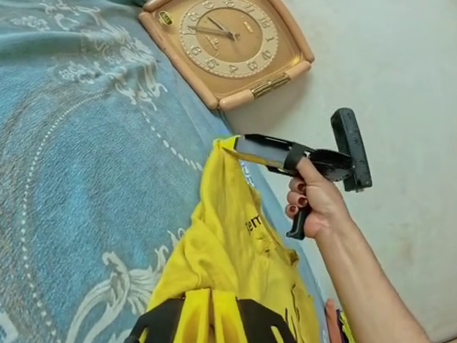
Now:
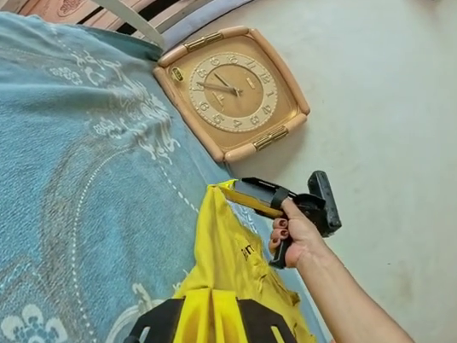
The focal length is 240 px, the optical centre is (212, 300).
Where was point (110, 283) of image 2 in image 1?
[73, 256]
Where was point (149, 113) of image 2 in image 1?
[131, 57]
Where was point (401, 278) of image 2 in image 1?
[403, 241]
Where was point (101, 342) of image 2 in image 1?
[63, 333]
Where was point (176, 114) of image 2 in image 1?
[163, 58]
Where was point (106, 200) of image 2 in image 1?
[69, 153]
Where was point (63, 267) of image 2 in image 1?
[9, 244]
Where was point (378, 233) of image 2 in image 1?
[383, 192]
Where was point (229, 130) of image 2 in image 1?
[224, 75]
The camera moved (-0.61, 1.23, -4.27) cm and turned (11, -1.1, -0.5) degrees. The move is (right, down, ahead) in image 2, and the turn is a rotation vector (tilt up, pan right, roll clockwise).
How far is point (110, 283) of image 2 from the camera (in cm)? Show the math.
Match in image 1: (73, 256)
Lens distortion: too large to triangulate
Depth ≈ 19.6 cm
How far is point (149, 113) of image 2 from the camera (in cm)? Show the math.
Match in image 1: (131, 57)
Lens distortion: too large to triangulate
Depth ≈ 42.8 cm
